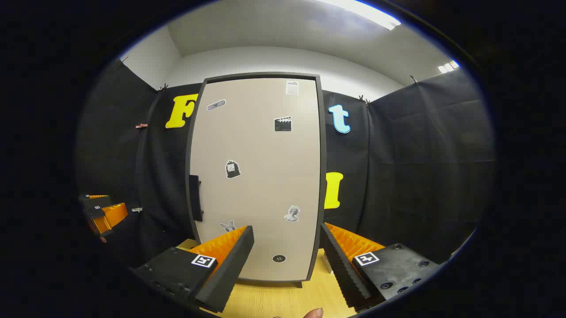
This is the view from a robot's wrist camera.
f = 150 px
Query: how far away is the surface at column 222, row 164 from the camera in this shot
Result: Depth: 34.3cm.
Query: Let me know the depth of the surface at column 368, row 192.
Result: Its depth is about 96.6cm.
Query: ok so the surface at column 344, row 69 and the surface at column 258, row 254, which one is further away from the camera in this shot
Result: I'd go with the surface at column 344, row 69.
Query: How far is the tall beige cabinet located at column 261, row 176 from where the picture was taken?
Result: Somewhere near 34.4cm.
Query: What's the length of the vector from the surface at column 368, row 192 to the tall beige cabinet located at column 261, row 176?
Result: About 98.8cm apart.
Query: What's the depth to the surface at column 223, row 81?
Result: Estimated at 35.6cm.
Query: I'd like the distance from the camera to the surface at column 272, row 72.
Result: About 36.2cm.
